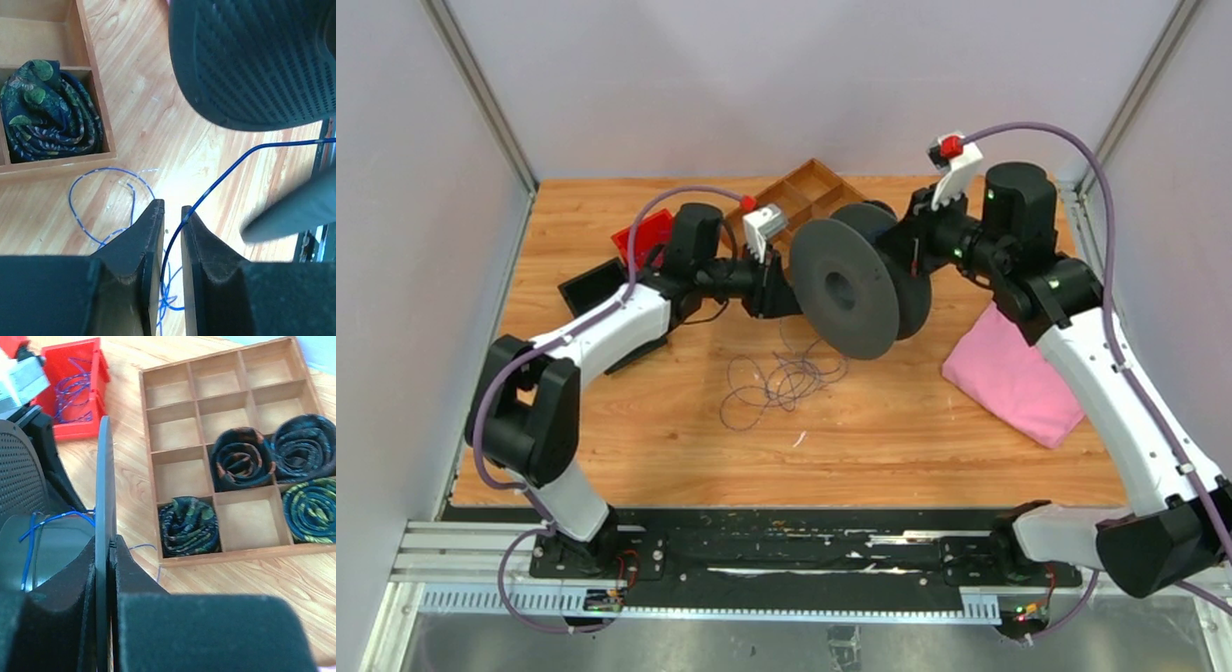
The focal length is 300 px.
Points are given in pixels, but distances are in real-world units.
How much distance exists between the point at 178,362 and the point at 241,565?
0.35 metres

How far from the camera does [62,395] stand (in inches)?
22.93

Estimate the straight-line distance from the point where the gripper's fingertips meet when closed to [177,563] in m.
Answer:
0.29

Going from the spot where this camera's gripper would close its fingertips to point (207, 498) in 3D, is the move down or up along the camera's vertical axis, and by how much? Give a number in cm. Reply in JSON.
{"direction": "up", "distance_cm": 2.6}

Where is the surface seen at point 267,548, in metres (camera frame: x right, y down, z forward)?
(0.126, 0.057, 0.412)

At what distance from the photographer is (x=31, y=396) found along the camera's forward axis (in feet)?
0.70

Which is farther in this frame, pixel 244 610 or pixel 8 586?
pixel 8 586

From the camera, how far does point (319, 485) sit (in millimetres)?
433

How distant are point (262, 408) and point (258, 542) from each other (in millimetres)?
230

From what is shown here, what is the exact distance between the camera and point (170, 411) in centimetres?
51.8

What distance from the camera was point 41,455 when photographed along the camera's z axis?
0.27m

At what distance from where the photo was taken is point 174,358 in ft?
1.96

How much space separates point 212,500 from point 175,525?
0.07 m

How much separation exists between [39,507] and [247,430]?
0.33 meters

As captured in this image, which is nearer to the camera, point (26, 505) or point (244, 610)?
point (244, 610)

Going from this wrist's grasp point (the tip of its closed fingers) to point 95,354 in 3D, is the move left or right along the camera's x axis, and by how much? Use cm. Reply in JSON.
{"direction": "left", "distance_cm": 10.1}

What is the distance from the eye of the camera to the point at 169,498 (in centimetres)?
49.6

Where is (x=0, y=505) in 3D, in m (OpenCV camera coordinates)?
(-0.089, 0.001, 0.148)

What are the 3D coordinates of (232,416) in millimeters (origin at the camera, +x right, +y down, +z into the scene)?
(107, -150, 536)

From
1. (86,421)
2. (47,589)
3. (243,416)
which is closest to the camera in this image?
(47,589)

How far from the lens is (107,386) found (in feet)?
1.96

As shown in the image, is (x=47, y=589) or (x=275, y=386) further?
(x=275, y=386)

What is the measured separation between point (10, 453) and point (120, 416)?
43.0cm

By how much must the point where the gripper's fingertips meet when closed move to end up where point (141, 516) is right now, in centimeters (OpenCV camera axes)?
(-1.5, 0.1, 34.8)

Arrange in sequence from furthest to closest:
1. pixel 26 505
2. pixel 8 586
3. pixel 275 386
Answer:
pixel 275 386 > pixel 26 505 > pixel 8 586

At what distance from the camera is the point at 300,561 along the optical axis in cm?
45.0

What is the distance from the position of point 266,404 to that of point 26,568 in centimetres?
50.0
